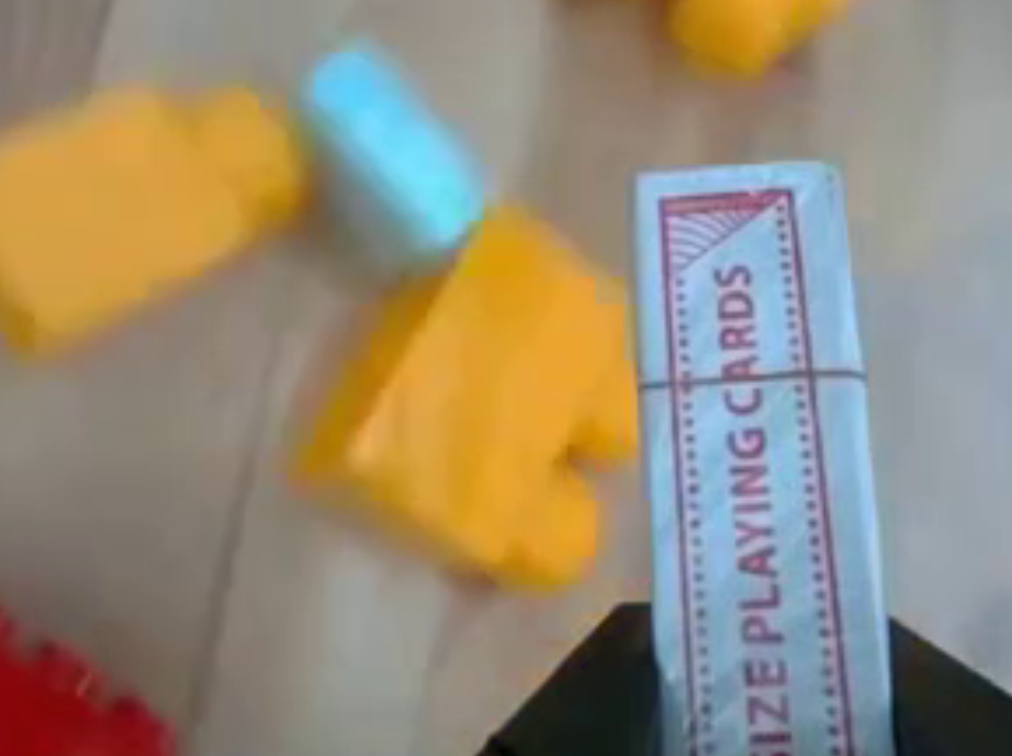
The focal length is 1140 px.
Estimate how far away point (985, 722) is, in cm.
8.0
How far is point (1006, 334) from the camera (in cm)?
34.8
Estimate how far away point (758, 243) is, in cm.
10.1
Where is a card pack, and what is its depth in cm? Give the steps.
Location: (761, 635)
Opposite edges: (651, 642), (885, 621)
Apparent span = √((885 - 651)² + (642 - 621)²) = 235 px
True span ≈ 1.8 cm
Depth = focal length · true span / apparent span = 1140 · 1.8 / 235 = 8.7 cm
